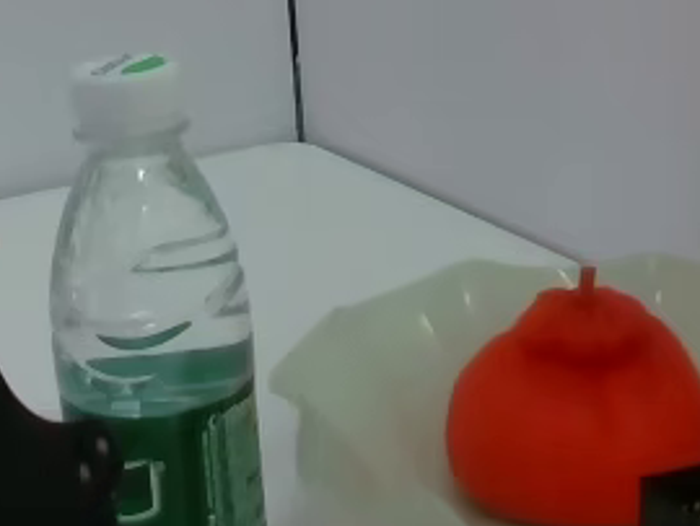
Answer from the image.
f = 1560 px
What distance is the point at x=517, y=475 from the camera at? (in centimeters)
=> 52.1 centimeters
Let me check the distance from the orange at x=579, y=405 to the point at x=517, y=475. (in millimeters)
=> 30 millimeters
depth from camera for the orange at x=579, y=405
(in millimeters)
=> 519 millimeters
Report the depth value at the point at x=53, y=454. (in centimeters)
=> 34.8 centimeters
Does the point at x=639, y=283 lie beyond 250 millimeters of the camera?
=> yes
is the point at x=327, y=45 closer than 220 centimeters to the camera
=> yes
